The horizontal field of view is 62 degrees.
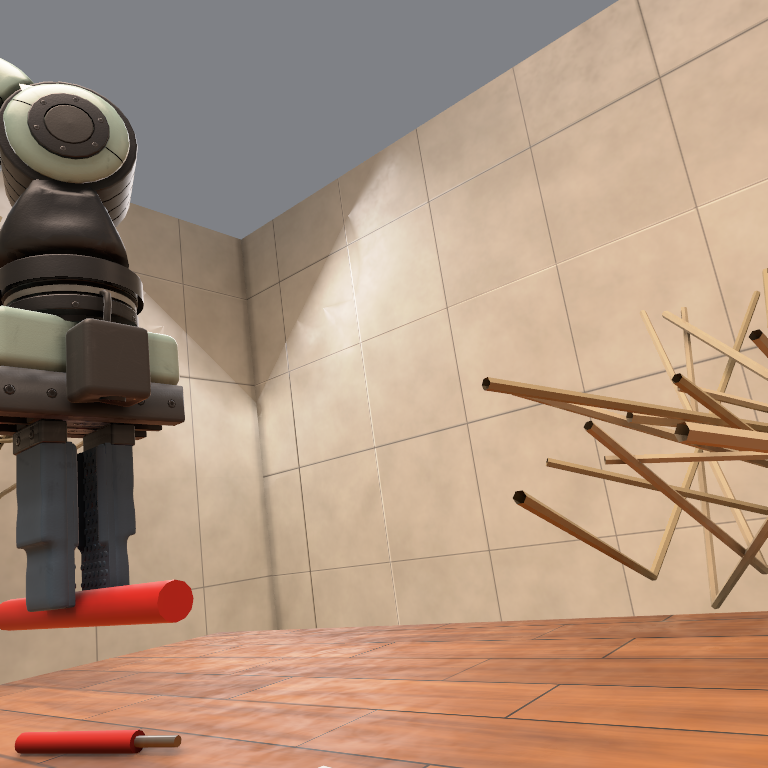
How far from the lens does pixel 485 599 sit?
6.397 ft

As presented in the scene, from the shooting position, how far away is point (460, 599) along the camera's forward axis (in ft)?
6.58

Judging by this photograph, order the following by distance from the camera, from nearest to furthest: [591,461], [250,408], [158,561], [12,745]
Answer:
[12,745]
[591,461]
[158,561]
[250,408]

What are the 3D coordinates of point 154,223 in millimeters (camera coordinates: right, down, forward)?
(-931, -651, 2582)

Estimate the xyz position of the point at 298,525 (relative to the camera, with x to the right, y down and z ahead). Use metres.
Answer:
(-0.337, 0.557, 2.505)

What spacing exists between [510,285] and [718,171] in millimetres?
634

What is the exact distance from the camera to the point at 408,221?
229.5 cm

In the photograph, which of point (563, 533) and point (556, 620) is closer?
point (556, 620)

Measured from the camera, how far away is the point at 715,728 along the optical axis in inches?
14.46

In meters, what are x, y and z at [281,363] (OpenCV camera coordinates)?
(-0.429, -0.086, 2.665)

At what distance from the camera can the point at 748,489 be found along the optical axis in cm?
152.9

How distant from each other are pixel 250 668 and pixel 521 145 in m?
1.76

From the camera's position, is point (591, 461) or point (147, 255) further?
point (147, 255)

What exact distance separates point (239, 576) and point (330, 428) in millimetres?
671

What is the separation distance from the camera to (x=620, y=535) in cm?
171.0

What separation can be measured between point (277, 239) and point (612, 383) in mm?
1609

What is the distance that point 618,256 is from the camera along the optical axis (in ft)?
5.87

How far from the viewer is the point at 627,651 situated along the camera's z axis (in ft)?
1.95

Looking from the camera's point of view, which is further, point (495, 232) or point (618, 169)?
point (495, 232)

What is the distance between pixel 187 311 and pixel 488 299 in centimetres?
126.2

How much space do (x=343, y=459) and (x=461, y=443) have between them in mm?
526

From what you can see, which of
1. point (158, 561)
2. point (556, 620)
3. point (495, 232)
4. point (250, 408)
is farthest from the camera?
point (250, 408)

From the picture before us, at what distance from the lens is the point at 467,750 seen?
0.39m
